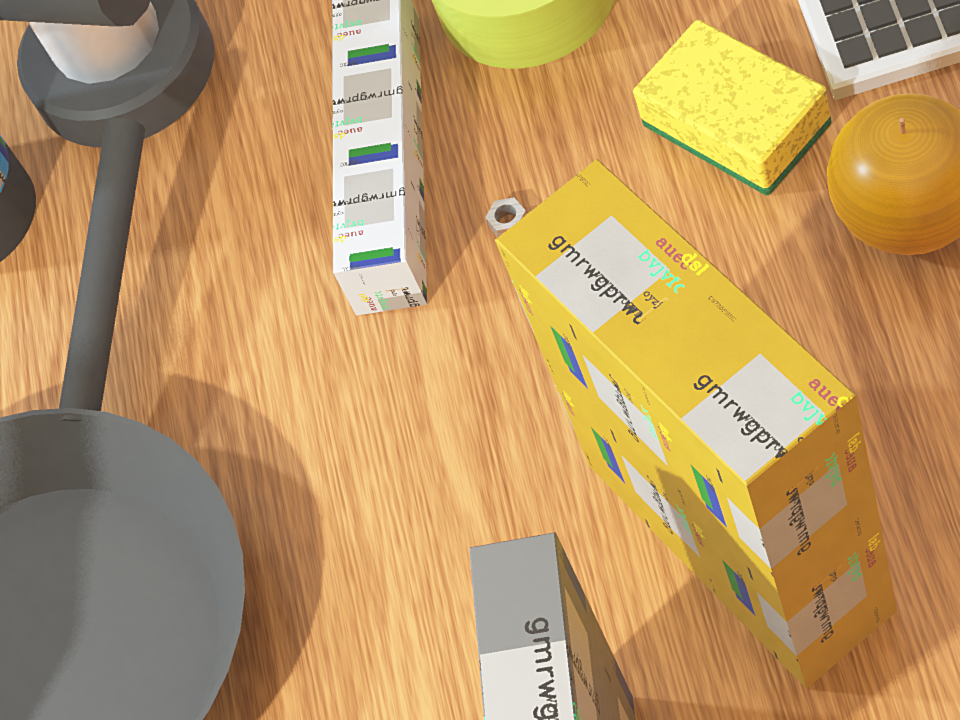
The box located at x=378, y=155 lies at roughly one hundred twenty-five centimetres from the camera.
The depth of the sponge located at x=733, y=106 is one hundred twenty-three centimetres.
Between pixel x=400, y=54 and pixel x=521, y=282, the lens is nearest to pixel x=521, y=282.
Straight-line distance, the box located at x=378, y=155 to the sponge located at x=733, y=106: nineteen centimetres.
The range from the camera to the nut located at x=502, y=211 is one hundred twenty-seven centimetres.
